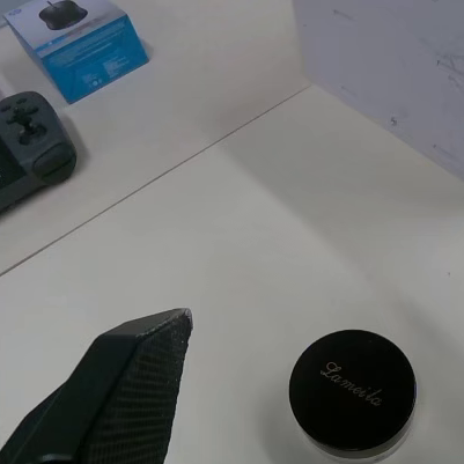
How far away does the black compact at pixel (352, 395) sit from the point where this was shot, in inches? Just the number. 7
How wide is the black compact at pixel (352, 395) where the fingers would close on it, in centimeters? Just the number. 5
